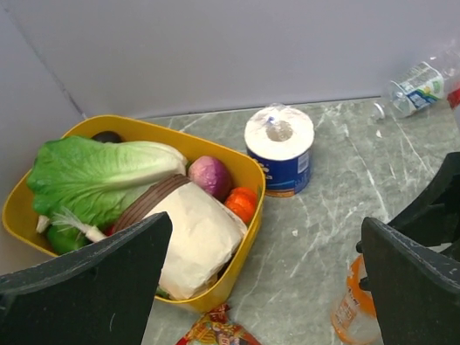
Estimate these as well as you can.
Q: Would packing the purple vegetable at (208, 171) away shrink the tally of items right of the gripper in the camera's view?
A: no
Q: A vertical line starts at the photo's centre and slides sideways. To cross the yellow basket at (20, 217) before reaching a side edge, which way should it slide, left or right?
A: left
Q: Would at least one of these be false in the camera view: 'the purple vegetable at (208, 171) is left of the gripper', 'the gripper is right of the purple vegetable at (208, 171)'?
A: no
